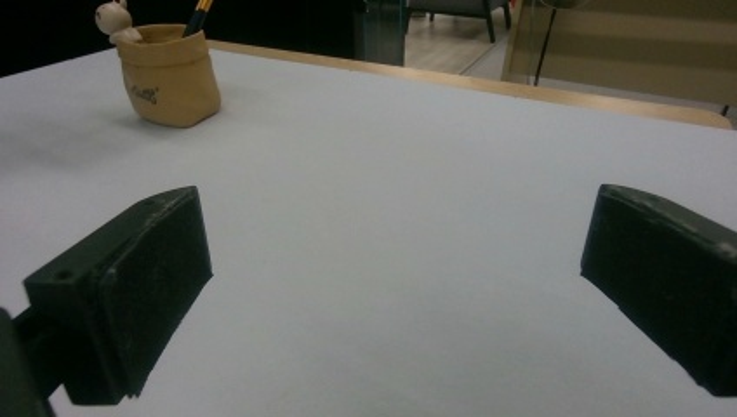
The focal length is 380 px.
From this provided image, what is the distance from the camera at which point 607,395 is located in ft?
0.493

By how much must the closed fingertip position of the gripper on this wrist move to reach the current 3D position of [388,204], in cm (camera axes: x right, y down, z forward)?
(0.5, -0.9, 14.5)

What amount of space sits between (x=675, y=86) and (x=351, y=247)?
5.033ft

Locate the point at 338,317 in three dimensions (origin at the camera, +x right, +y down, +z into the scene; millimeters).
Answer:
(-15, 53, 186)

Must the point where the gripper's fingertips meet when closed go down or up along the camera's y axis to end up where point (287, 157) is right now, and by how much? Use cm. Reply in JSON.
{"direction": "up", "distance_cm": 4.8}

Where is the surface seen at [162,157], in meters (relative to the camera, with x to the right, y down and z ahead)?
(-0.173, -0.043, 0.316)

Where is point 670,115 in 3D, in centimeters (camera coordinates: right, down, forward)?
(31.7, -9.7, 39.3)

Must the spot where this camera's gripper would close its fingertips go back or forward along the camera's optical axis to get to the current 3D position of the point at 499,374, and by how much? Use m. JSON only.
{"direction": "forward", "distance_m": 0.047}

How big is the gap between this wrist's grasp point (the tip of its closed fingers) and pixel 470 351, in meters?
0.088

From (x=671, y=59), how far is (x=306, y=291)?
1.545 meters

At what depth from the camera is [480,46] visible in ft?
9.935

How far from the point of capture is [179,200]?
0.259ft

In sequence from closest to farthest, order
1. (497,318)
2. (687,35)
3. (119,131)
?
(497,318)
(119,131)
(687,35)

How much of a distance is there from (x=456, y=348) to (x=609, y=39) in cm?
149.3

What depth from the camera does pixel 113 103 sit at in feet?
1.356

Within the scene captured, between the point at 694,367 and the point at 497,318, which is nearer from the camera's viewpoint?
the point at 694,367

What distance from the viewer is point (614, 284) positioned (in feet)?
0.268

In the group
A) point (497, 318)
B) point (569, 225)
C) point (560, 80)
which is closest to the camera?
point (497, 318)

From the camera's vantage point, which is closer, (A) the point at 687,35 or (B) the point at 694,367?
(B) the point at 694,367

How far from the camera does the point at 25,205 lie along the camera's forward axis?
0.266m

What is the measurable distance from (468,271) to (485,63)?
277.1 centimetres

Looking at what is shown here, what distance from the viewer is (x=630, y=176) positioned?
0.895 feet

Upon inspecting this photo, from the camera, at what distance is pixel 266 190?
27.4 centimetres

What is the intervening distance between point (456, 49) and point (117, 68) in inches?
112.60

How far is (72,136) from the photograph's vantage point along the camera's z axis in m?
0.352

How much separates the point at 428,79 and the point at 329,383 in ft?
1.428

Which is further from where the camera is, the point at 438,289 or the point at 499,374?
the point at 438,289
